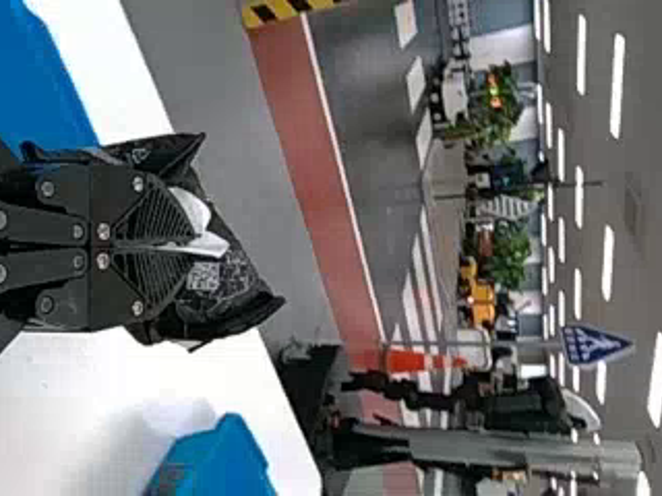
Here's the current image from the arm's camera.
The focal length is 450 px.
the surface at (313, 83) distance to camera: 11 feet.
which farther the surface at (636, 412) vs the surface at (358, 27): The surface at (636, 412).
the surface at (292, 389) / the surface at (358, 27) distance: 12 feet.
